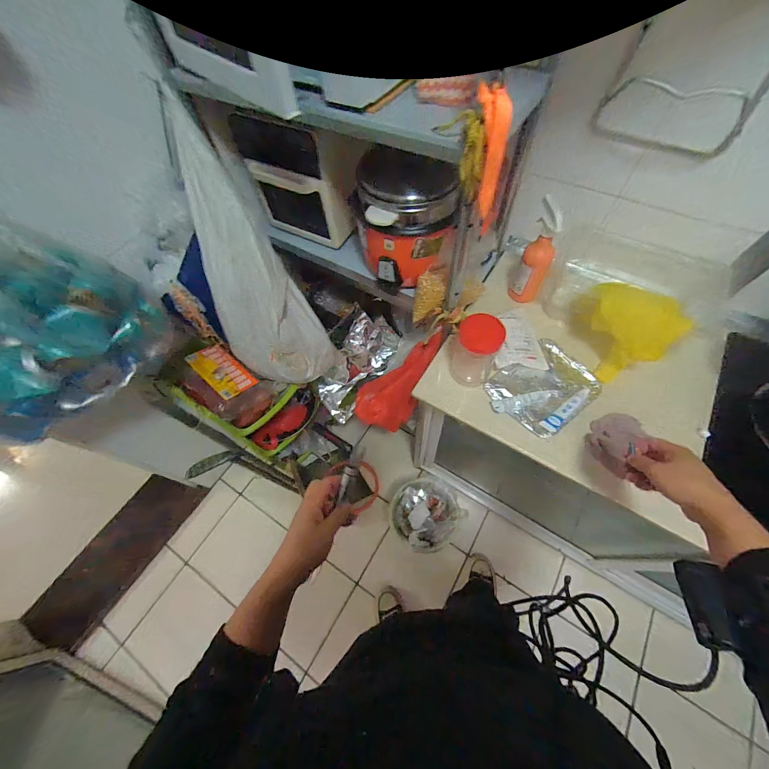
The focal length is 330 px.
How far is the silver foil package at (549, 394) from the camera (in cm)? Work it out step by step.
Edge pixels: (494, 412), (562, 350)
Actual size ≈ 19.9 cm
Size in pixels = √((562 - 494)² + (412 - 350)²) = 92 px
Distance = focal length · actual size / size in pixels = 330 · 19.9 / 92 = 71.4 cm
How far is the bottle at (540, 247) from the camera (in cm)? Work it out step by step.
Edge pixels: (557, 205), (516, 302)
Actual size ≈ 23.6 cm
Size in pixels = √((557 - 516)² + (302 - 205)²) = 105 px
Distance = focal length · actual size / size in pixels = 330 · 23.6 / 105 = 74.2 cm
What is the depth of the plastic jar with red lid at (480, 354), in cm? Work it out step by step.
Edge pixels: (489, 314), (459, 383)
Actual size ≈ 15.6 cm
Size in pixels = √((489 - 459)² + (383 - 314)²) = 75 px
Distance = focal length · actual size / size in pixels = 330 · 15.6 / 75 = 68.6 cm
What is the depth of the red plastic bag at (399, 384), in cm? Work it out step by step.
Edge pixels: (440, 327), (394, 432)
Actual size ≈ 32.5 cm
Size in pixels = √((440 - 394)² + (432 - 327)²) = 115 px
Distance = focal length · actual size / size in pixels = 330 · 32.5 / 115 = 93.3 cm
